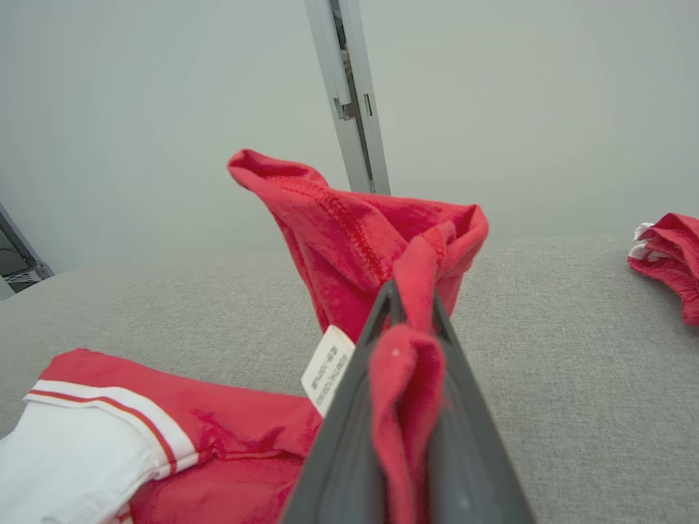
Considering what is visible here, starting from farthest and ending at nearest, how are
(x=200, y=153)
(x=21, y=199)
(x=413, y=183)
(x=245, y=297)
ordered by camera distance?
(x=21, y=199), (x=200, y=153), (x=413, y=183), (x=245, y=297)

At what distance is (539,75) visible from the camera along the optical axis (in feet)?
1.674

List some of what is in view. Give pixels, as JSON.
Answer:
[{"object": "label", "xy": [328, 367]}]

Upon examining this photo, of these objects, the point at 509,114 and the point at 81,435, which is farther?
the point at 509,114

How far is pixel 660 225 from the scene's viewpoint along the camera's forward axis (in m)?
0.263

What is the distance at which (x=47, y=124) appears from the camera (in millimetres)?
831

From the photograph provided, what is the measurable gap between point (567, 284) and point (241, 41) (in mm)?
632

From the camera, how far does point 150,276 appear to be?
0.485 meters

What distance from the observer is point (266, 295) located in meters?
0.373

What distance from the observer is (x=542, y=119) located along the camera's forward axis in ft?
1.773

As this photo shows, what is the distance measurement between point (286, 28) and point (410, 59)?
0.681 feet

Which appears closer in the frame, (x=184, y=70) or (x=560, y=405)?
(x=560, y=405)

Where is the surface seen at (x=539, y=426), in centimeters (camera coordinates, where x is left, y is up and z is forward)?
(-10.5, -9.1, 18.7)

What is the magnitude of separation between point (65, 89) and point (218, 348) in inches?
30.44

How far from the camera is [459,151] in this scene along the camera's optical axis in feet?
1.992

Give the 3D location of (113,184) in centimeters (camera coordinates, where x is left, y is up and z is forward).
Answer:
(53.4, 17.7, 87.3)

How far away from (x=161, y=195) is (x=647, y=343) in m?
0.908

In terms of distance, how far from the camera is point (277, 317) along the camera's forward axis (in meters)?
0.333
